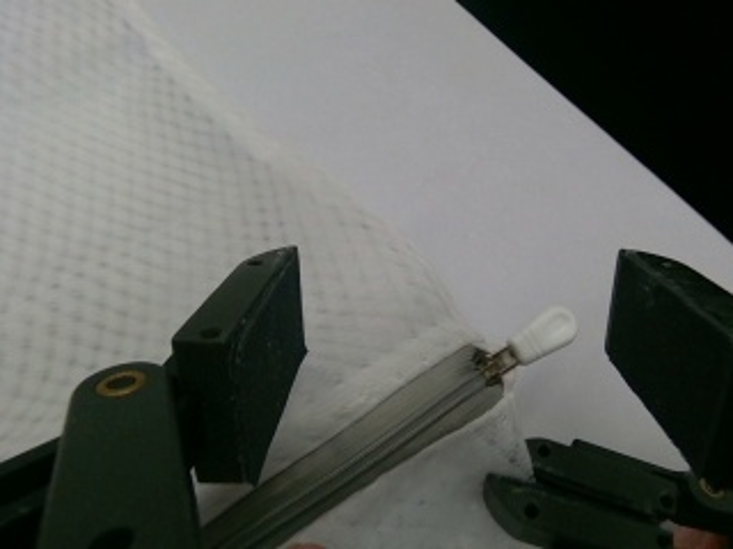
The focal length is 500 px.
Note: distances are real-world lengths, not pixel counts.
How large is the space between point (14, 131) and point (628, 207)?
0.292 meters

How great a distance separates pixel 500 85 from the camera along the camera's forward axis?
0.984 feet

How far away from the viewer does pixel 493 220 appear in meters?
0.240

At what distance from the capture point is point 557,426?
19.3 centimetres

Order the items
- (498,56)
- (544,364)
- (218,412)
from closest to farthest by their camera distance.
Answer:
(218,412) → (544,364) → (498,56)

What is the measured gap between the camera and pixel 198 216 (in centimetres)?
19.4

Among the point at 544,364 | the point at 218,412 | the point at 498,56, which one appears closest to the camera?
the point at 218,412

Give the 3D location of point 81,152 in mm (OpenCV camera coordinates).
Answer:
(-105, -46, 193)

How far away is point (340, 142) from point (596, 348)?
0.499 feet

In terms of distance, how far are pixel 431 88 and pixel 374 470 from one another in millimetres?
234

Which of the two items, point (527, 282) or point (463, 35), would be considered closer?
point (527, 282)

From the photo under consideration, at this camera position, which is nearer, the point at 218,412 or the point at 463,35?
the point at 218,412

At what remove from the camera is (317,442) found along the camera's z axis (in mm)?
96

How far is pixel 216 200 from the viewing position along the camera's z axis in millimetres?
200

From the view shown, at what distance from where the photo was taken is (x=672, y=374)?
0.080 meters

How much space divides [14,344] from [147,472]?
5.11 inches

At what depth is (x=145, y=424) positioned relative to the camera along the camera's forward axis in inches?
2.42

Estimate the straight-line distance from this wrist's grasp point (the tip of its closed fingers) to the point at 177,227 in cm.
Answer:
11.9

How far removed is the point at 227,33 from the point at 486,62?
15.6 centimetres

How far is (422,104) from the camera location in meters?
0.269

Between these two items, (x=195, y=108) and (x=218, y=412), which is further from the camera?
(x=195, y=108)

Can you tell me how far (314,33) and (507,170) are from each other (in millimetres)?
128

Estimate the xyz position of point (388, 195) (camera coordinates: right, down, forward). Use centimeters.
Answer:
(1.0, -3.6, 22.8)

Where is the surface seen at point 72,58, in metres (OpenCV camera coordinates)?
(-0.120, -0.089, 0.214)

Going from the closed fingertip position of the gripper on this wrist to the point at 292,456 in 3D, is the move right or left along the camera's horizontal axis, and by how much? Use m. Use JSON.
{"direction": "left", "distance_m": 0.033}

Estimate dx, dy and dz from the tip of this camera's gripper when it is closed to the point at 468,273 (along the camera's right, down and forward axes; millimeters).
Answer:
(26, -8, 107)

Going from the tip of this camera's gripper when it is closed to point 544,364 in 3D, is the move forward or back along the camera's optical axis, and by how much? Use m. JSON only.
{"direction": "forward", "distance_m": 0.094}
